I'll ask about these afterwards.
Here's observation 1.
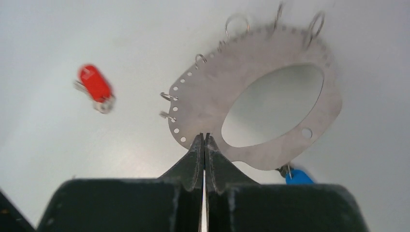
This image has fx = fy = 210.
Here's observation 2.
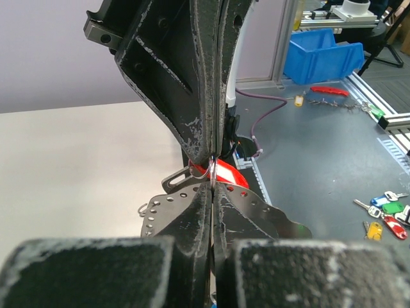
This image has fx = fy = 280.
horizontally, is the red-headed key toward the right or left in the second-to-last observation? Left
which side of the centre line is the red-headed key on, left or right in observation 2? Right
